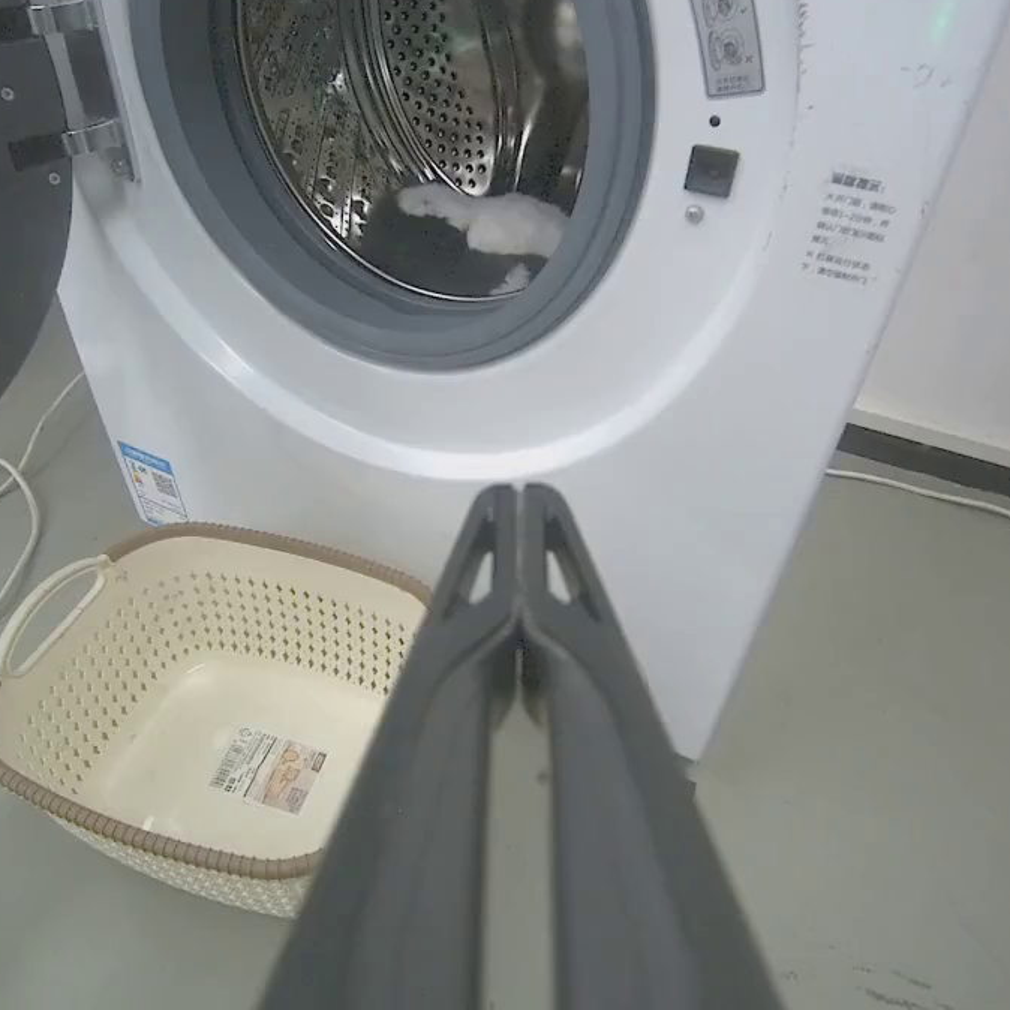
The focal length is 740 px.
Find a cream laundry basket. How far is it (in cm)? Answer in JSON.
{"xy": [176, 727], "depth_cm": 63.2}
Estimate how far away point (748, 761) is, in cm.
63.7
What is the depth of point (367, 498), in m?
0.586
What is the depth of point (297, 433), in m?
0.582
